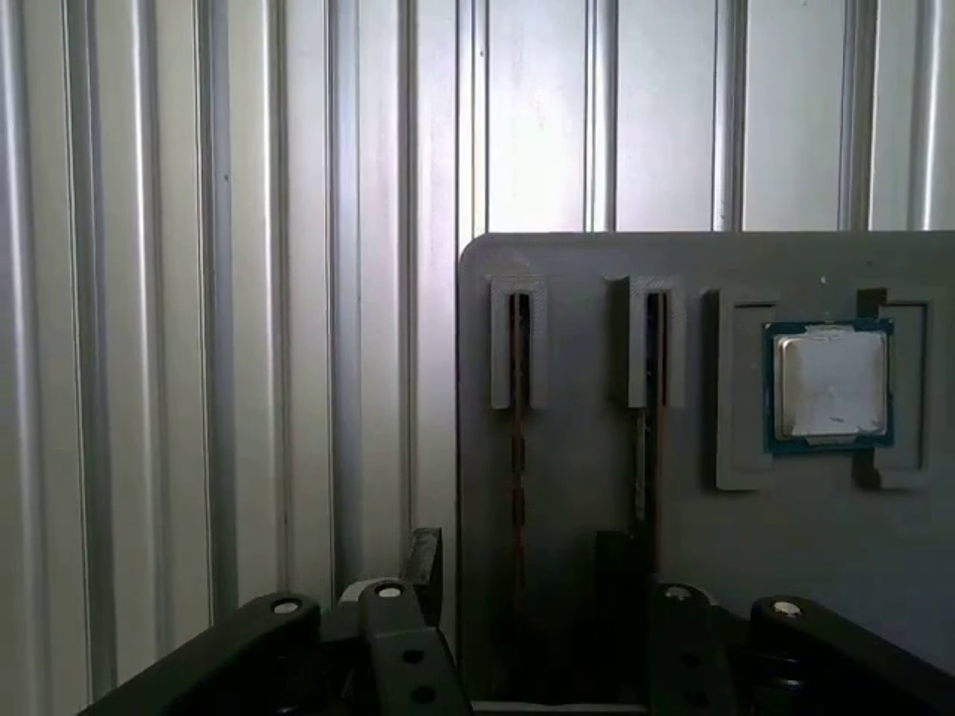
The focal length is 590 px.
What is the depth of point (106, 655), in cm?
18.7
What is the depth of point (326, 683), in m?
0.10
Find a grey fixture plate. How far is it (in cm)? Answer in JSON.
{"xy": [846, 530], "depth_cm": 17.8}
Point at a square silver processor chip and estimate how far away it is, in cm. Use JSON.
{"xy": [830, 369], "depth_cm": 16.3}
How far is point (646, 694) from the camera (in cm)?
8.0
